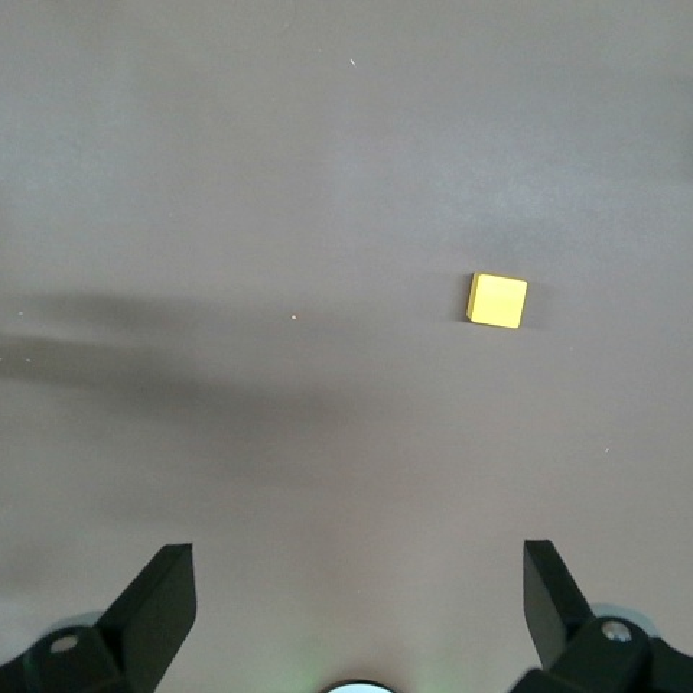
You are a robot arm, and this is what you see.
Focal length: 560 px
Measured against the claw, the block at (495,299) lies right.
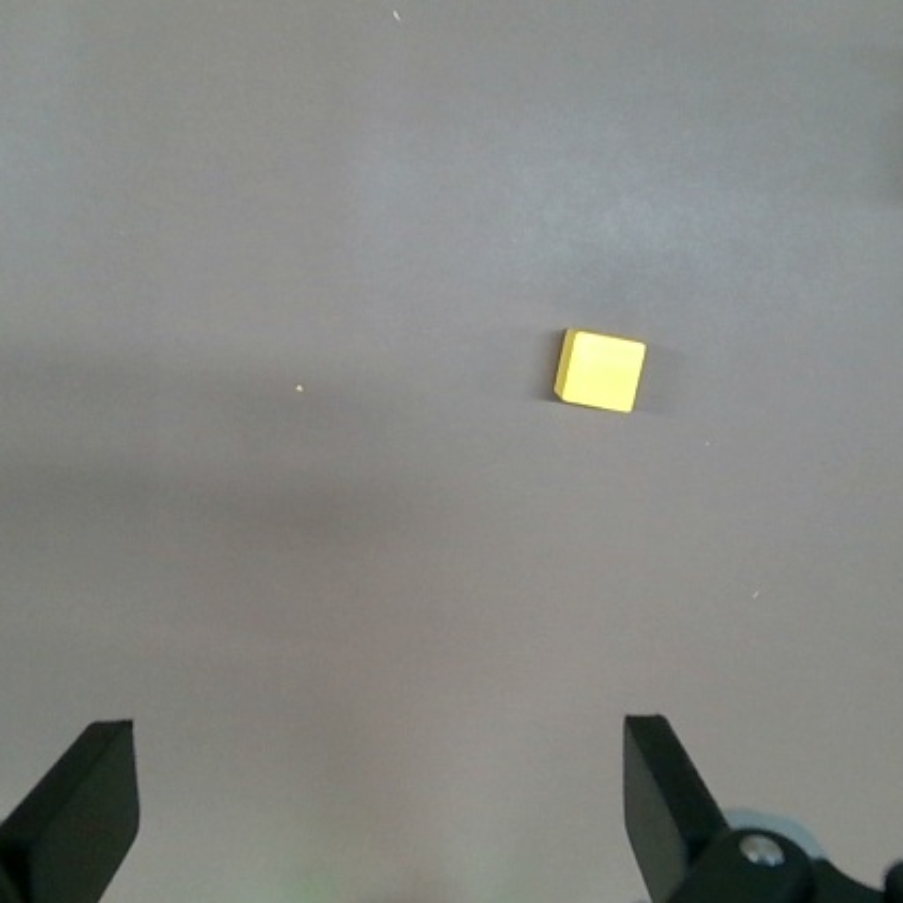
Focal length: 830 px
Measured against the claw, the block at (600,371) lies right.
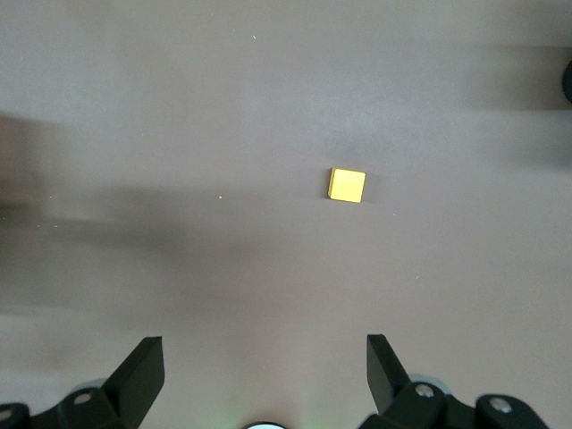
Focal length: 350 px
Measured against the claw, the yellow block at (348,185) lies right.
